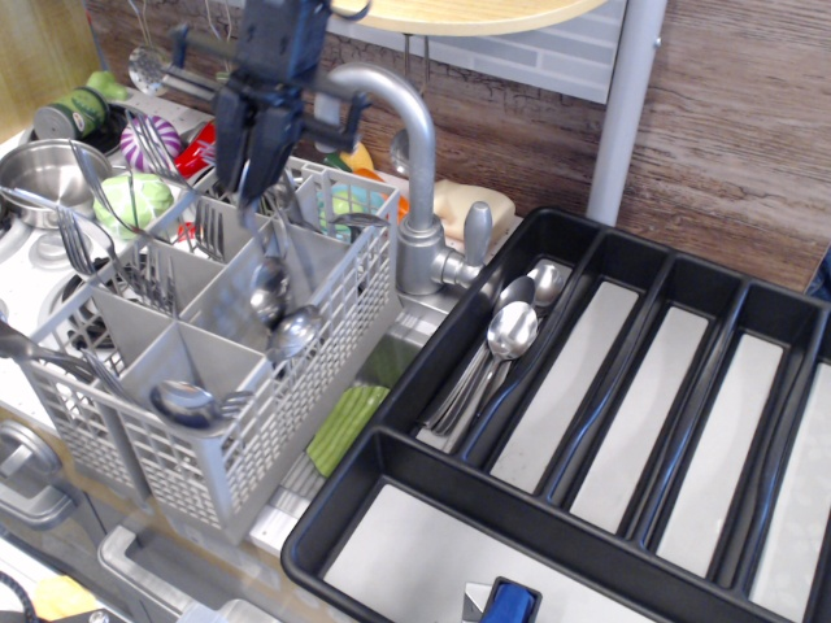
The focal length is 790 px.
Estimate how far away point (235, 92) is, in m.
0.379
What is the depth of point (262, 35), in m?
0.364
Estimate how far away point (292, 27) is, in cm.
35.9
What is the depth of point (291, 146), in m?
0.407
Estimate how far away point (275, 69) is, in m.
0.369
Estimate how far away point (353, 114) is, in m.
0.380
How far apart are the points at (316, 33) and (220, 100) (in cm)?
5.7
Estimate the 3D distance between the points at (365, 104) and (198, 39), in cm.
8.7
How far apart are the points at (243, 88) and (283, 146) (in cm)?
3.5
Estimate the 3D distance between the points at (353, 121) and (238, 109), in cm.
5.6
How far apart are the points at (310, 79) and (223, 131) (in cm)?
5.0
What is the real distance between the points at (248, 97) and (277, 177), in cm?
4.6
